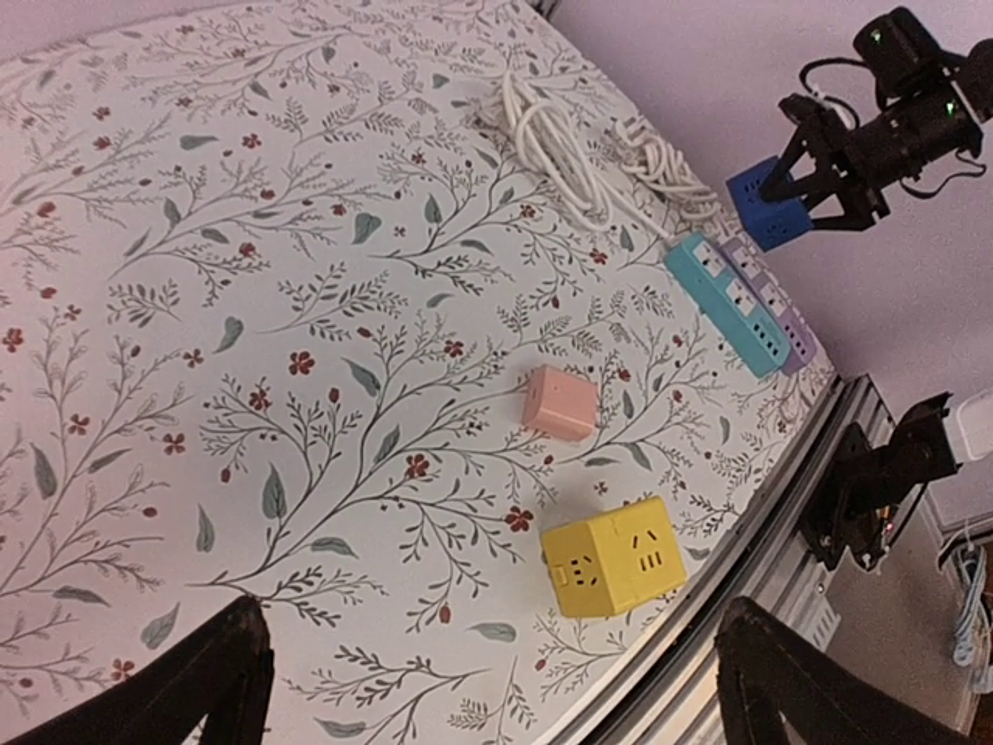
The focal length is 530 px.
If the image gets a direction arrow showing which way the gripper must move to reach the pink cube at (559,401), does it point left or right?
right

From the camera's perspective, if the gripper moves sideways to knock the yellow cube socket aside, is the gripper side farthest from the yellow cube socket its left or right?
left

